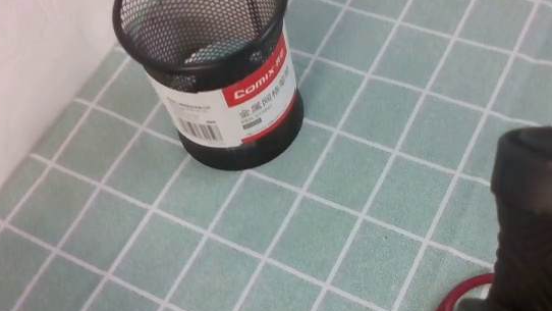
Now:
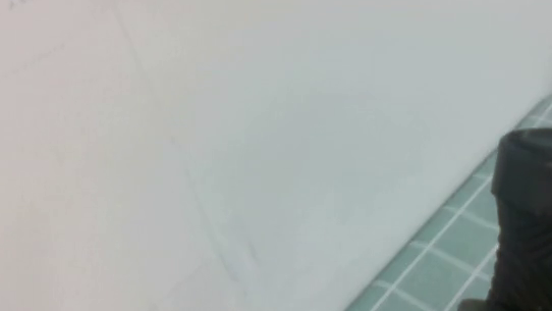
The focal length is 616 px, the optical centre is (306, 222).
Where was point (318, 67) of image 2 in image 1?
out of view
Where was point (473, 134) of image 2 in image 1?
out of view
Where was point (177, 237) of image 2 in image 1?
out of view
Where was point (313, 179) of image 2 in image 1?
out of view
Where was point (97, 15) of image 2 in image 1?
out of view
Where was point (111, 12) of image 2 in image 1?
out of view
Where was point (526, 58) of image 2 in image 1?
out of view
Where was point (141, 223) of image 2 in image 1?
out of view
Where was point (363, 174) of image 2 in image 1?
out of view
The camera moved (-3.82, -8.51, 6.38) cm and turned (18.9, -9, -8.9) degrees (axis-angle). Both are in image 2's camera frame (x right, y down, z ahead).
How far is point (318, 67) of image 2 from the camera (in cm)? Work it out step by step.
Same point in image 1: out of view, so can't triangulate
Depth ~ 33.2 cm
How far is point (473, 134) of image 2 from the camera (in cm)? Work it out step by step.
Same point in image 1: out of view, so can't triangulate
Depth ~ 51.2 cm
